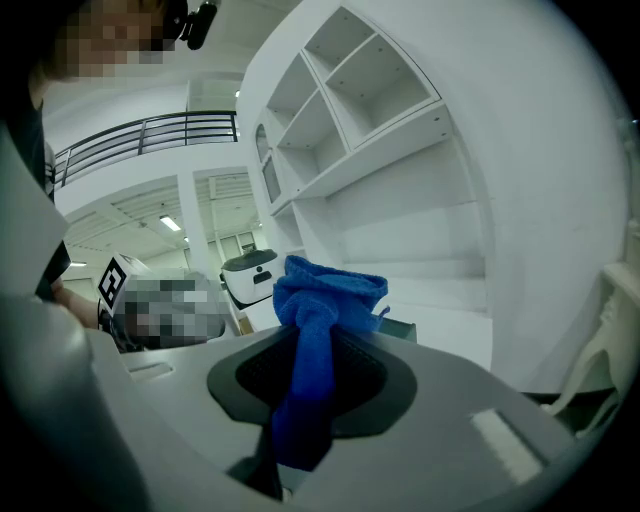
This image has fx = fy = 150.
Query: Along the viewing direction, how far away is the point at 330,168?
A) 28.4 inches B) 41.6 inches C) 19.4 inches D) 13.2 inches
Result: C) 19.4 inches
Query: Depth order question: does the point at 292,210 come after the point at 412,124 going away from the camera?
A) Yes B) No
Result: A) Yes
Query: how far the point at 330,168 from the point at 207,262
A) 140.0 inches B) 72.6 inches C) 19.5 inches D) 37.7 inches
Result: B) 72.6 inches
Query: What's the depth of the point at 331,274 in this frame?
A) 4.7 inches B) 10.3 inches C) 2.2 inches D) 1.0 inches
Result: A) 4.7 inches
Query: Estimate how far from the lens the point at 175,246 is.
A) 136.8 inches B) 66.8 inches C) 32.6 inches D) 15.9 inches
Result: A) 136.8 inches
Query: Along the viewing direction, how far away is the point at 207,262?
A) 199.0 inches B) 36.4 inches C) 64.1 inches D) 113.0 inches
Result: C) 64.1 inches
